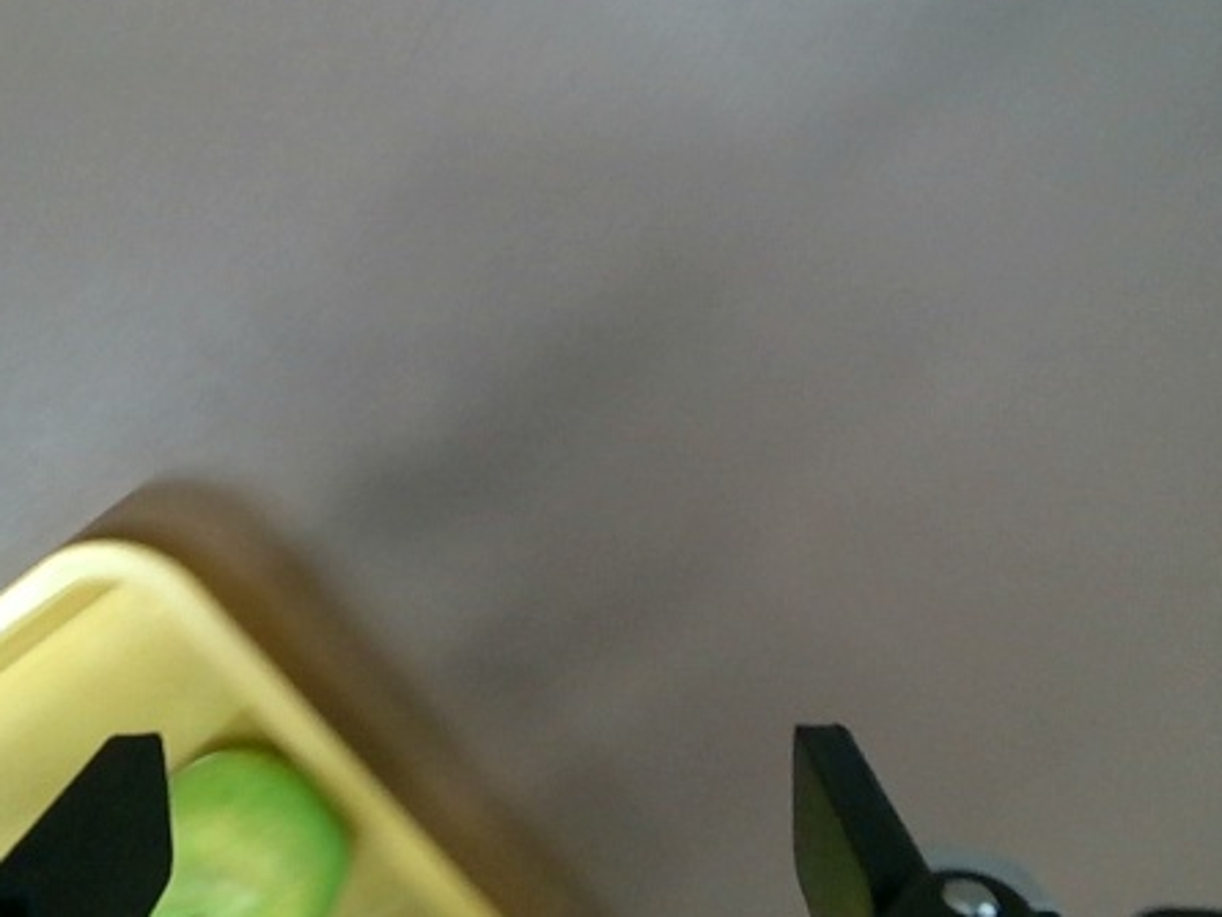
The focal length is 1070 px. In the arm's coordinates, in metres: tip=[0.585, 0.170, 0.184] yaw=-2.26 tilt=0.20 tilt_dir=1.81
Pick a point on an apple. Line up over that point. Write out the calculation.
Apple: at (262, 849)
Where the gripper would land: (582, 389)
Error right in the image: about -0.098 m
Error up in the image: about -0.139 m
Image right, in the arm's axes = (cos(yaw), sin(yaw)) = (cos(-2.26), sin(-2.26)) = (-0.636, -0.772)
Image up, in the arm's axes = (-sin(yaw), cos(yaw)) = (0.772, -0.636)
Move = error right * image right + error up * image up = -0.098 * (-0.636, -0.772) + (-0.139) * (0.772, -0.636) = (-0.045, 0.164) m
New position = tip + move = (0.585, 0.170) + (-0.045, 0.164) = (0.540, 0.334) m
Distance to move = sqrt((-0.045)^2 + 0.164^2) = 0.170 m
Lined up before moving (within 0.02 m)? 0.170 >= 0.02, so no
